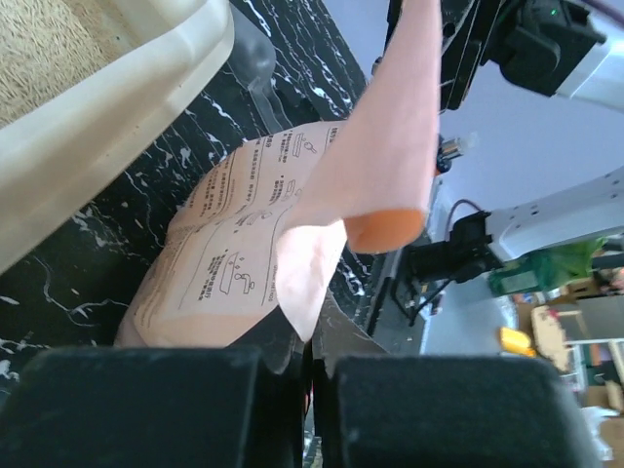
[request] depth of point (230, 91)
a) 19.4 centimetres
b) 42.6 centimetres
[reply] b) 42.6 centimetres
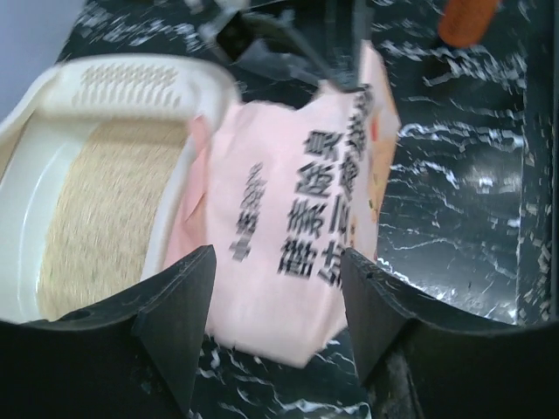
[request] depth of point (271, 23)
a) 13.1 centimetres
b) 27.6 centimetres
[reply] b) 27.6 centimetres
